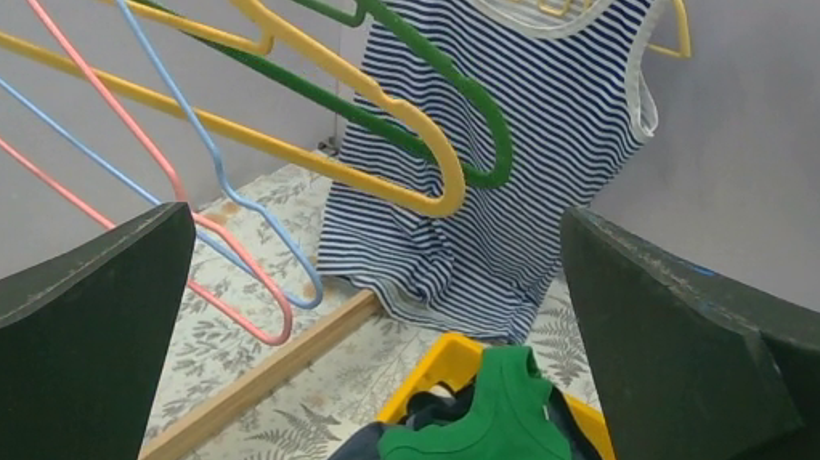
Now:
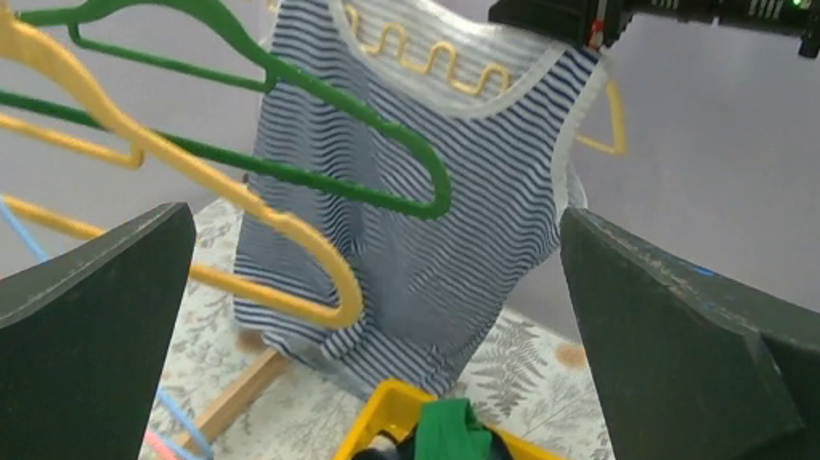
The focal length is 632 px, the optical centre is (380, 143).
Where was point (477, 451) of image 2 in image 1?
[537, 395]
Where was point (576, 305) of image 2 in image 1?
on the gripper
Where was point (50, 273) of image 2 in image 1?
on the gripper
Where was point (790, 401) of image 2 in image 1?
on the gripper
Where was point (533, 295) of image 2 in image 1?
hidden
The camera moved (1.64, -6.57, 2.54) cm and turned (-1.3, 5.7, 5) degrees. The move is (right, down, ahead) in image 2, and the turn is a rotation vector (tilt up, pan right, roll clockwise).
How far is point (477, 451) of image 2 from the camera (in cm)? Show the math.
In image 1: (537, 395)
Lens distortion: small
Corrected for the turn = (537, 395) rotated by (1.3, -5.7, -5) degrees = (491, 362)
Disparity in y = 362 − 451 = -89 px
Pixels from centre = 362 − 143 = 219 px
Depth = (focal length × move down − pixels from centre × move ahead) ÷ disparity = (632 × (-6.57) − 219 × 2.54) ÷ (-89) = (-4152.24 − 556.26) ÷ (-89) = -4708.5 ÷ (-89) = 52.9 cm
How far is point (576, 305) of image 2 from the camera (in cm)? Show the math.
In image 1: it moves with the camera, so can't triangulate
Estimated depth ≈ 13.8 cm
